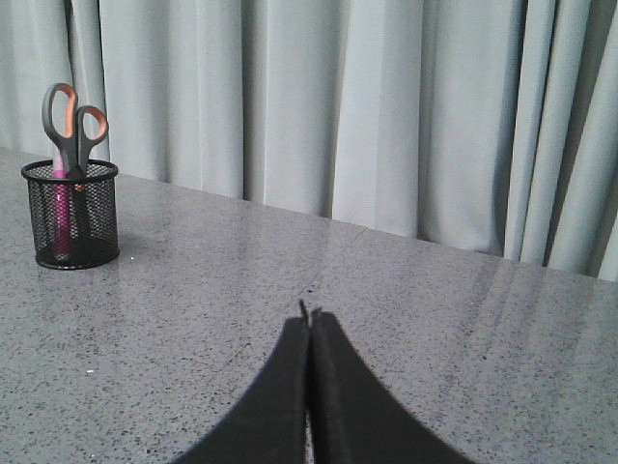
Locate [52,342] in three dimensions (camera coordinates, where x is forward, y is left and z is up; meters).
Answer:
(0.369, 0.201, -0.093)

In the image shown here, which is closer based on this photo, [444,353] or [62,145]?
[444,353]

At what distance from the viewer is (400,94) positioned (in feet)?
2.05

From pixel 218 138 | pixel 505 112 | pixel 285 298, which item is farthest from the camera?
pixel 218 138

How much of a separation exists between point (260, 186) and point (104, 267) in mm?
324

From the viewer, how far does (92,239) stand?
49.7 centimetres

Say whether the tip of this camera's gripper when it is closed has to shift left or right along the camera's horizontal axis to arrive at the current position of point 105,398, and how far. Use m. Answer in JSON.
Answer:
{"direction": "left", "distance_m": 0.138}

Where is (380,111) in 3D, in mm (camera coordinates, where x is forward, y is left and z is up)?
(633, -91, 147)

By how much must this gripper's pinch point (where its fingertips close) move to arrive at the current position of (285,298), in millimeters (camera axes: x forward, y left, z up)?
(352, 28, -44)

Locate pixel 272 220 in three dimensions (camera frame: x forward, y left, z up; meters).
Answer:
(0.684, 0.058, 0.002)

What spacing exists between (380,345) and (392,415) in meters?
0.34

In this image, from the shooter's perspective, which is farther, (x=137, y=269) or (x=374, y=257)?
(x=374, y=257)

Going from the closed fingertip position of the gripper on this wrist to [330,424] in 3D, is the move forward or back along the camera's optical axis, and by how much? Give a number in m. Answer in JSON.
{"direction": "back", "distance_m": 0.046}

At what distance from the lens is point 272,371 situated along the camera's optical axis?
0.283ft

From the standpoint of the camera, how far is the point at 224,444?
6.5 cm

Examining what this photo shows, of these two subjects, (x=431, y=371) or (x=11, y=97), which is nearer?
(x=431, y=371)

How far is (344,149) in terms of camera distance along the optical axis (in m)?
0.69

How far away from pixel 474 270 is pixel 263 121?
38.7 centimetres

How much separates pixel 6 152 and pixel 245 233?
60.0 cm

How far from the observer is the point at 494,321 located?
0.46 metres

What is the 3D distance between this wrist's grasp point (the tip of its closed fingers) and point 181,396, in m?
0.24

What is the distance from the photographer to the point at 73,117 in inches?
20.02

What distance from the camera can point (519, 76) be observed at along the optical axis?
0.60 metres

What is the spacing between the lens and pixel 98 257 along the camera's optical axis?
0.51 m

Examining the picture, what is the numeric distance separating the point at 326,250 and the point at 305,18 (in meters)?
0.33

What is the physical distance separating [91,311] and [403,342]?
0.894 feet

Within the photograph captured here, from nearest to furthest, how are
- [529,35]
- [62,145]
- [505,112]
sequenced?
1. [62,145]
2. [529,35]
3. [505,112]
